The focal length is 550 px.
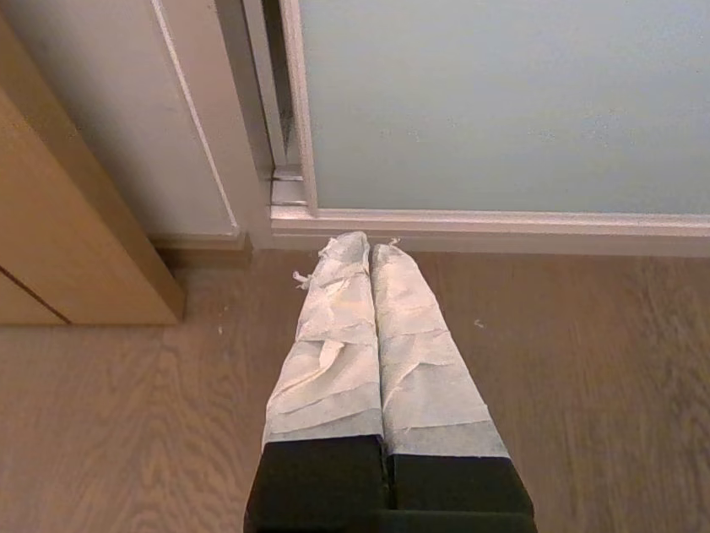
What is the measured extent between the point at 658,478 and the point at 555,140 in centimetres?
42.8

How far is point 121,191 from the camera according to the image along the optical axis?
63.9cm

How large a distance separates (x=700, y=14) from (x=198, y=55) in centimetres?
42.0

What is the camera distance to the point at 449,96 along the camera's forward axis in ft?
1.824

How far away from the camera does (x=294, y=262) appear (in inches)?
31.87

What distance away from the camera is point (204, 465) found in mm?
679

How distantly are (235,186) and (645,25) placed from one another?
44.1 centimetres

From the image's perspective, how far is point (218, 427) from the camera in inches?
27.61

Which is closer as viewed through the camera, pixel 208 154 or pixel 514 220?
pixel 208 154

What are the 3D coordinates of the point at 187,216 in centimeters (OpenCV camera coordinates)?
(-21.9, -6.5, 70.2)

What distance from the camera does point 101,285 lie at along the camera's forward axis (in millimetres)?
610

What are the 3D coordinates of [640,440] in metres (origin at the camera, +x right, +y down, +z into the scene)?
(0.355, 0.218, 0.709)

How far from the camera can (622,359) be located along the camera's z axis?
0.756 m

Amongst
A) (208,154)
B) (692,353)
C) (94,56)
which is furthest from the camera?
(692,353)

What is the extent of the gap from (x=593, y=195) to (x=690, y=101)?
0.574 ft

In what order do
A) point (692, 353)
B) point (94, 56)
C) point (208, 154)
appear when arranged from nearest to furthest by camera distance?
point (94, 56) < point (208, 154) < point (692, 353)

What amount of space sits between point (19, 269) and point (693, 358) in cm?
84.3

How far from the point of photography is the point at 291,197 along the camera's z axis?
2.550 ft

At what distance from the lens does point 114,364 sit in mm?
735

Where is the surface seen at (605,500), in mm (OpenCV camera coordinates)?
(299, 281, 675)

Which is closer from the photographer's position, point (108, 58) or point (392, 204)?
point (108, 58)

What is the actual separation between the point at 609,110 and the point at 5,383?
822 millimetres

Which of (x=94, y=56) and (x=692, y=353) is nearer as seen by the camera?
(x=94, y=56)
